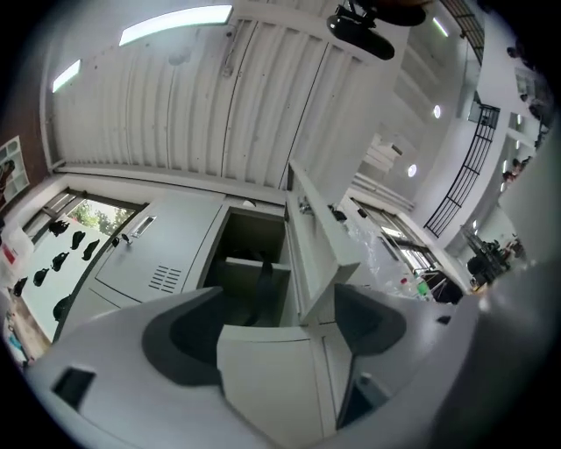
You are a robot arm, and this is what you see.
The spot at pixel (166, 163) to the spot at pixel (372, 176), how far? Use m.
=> approx. 5.211 metres
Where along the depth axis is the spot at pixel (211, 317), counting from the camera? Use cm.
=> approx. 6.3 centimetres
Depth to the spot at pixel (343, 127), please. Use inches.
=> approx. 46.1 inches
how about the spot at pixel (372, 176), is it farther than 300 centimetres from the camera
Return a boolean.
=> true
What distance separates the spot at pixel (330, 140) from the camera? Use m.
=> approx. 1.291 metres
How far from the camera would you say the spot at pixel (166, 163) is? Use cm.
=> approx. 124.7 centimetres
